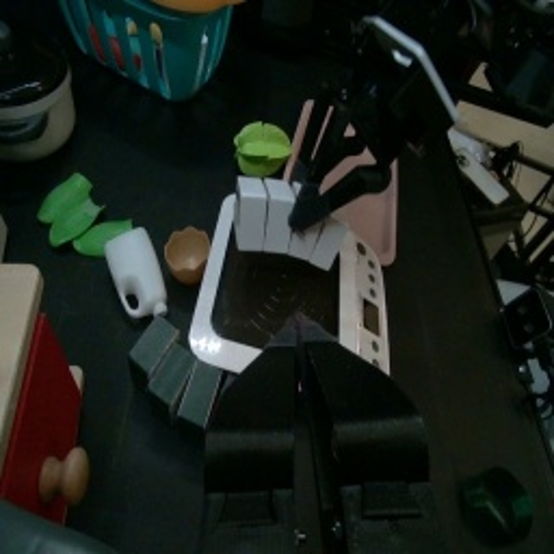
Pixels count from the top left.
Query: In this picture, how far from the camera is point (107, 483), in centimeters?
Result: 25.3cm
Query: In terms of depth, which comes first from the camera: point (27, 334) or the stove at (226, 325)?
Result: Point (27, 334)
Query: Tell me the depth offset from point (1, 427) to point (273, 59). I need it in centimeters.
Result: 43.7cm
Query: Point (100, 351) is how far from the camera, in centimeters?
Result: 29.6cm
